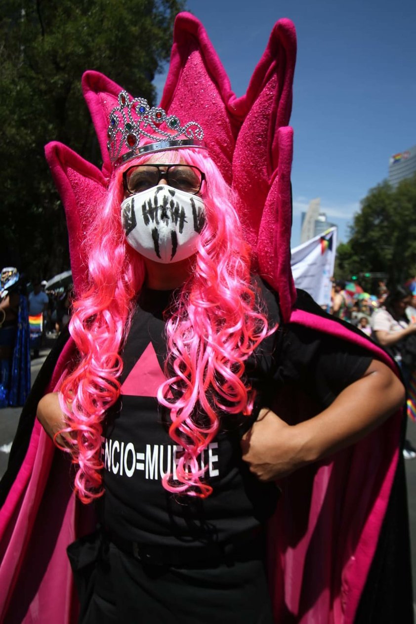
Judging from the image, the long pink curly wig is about 25.2 inches long.
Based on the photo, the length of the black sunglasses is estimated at 5.9 inches.
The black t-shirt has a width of 19.0 inches.
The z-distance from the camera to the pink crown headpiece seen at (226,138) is 48.7 inches.
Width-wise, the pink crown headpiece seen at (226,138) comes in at 18.5 inches.
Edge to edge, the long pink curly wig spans 12.7 inches.
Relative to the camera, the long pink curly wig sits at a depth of 43.2 inches.
